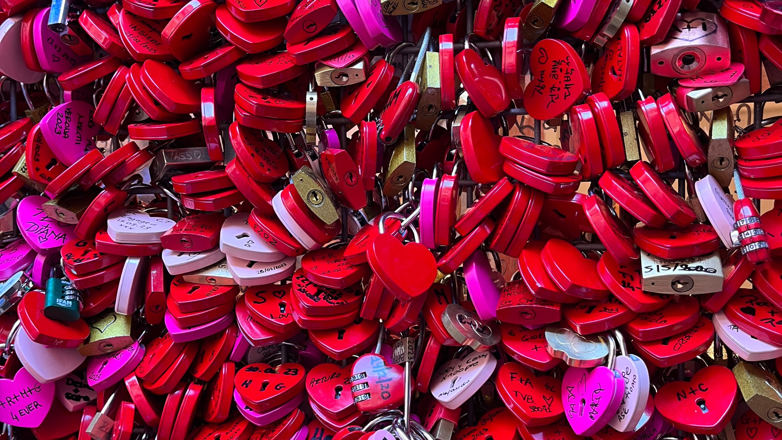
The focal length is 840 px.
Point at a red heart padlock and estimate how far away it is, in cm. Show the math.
Location: (700, 400)
Endpoints: (660, 412), (737, 389)
Apparent size = √((737 − 660)² + (412 − 389)²) = 80 px
Real size ≈ 4.2 cm
Distance from the camera = focal length × real size ÷ apparent size = 840 × 4.2 ÷ 80 = 44.1 cm
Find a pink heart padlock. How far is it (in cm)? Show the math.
Location: (591, 398)
Endpoints: (578, 434), (602, 366)
Apparent size = √((602 − 578)² + (434 − 366)²) = 72 px
Real size ≈ 3.7 cm
Distance from the camera = focal length × real size ÷ apparent size = 840 × 3.7 ÷ 72 = 43.2 cm
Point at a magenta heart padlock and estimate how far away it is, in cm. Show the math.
Location: (70, 131)
Endpoints: (65, 164), (75, 101)
Apparent size = √((75 − 65)² + (164 − 101)²) = 64 px
Real size ≈ 3.8 cm
Distance from the camera = focal length × real size ÷ apparent size = 840 × 3.8 ÷ 64 = 49.9 cm
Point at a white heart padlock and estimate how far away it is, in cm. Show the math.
Location: (631, 388)
Endpoints: (619, 331), (630, 431)
Apparent size = √((630 − 619)² + (431 − 331)²) = 101 px
Real size ≈ 5.0 cm
Distance from the camera = focal length × real size ÷ apparent size = 840 × 5.0 ÷ 101 = 41.6 cm
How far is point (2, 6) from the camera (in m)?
0.497
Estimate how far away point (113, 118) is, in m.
0.485
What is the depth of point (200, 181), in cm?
46.7
